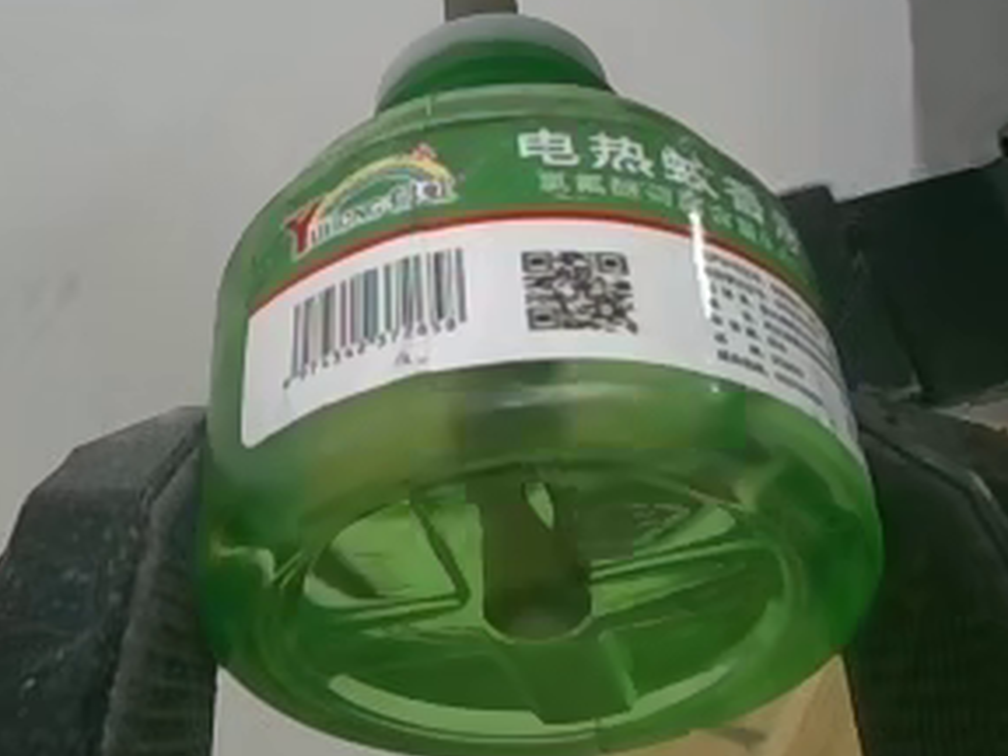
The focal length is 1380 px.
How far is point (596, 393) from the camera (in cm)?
7.2
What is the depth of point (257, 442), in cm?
8.0
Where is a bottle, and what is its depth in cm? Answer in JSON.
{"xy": [537, 509], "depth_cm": 7.7}
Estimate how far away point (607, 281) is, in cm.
7.6
